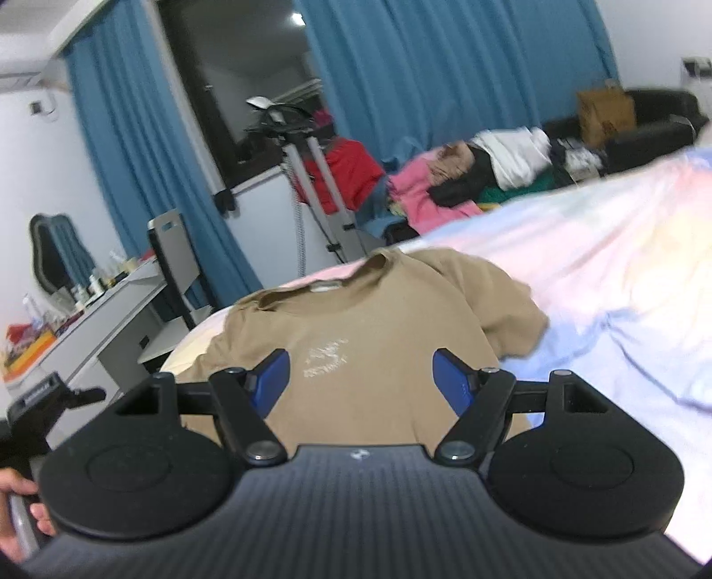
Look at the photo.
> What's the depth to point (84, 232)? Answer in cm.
The camera is 132 cm from point (84, 232).
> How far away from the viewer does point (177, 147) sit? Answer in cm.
It's roughly 139 cm from the lens.
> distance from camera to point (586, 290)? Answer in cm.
Around 33 cm.
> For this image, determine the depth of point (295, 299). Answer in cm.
57 cm.
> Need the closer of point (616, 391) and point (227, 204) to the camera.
Point (616, 391) is closer to the camera.
